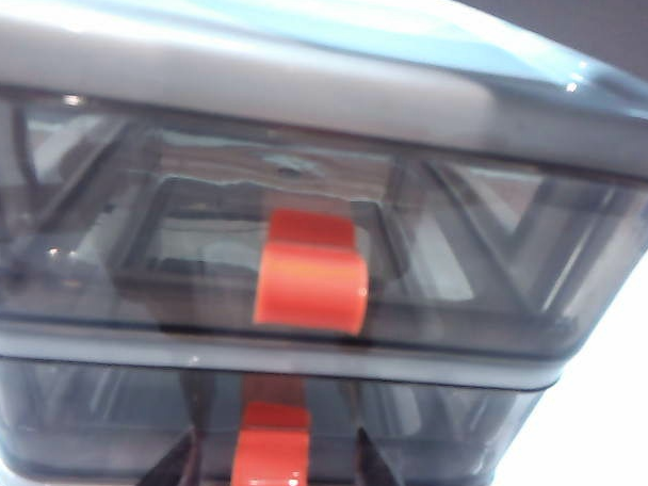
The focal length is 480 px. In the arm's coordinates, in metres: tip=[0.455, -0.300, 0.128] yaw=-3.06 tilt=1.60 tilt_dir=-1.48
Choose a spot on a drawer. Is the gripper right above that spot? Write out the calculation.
Drawer: pixel (274, 409)
Where the gripper would land: (278, 448)
Gap right in the picture ≈ -0.002 m
Gap up in the picture ≈ 0.008 m
Picture right, in the arm's axes = (cos(yaw), sin(yaw)) = (cos(-3.06), sin(-3.06)) = (-0.997, -0.082)
Picture up, in the arm's axes = (-sin(yaw), cos(yaw)) = (0.082, -0.997)
Move = gap right * picture right + gap up * picture up = -0.002 * (-0.997, -0.082) + 0.008 * (0.082, -0.997) = (0.003, -0.008) m
Target = tip + move = (0.455, -0.300) + (0.003, -0.008) = (0.458, -0.308) m
Distance to move = sqrt(0.003^2 + (-0.008)^2) = 0.009 m
Lined up (within 0.02 m)? 0.009 < 0.02, so yes
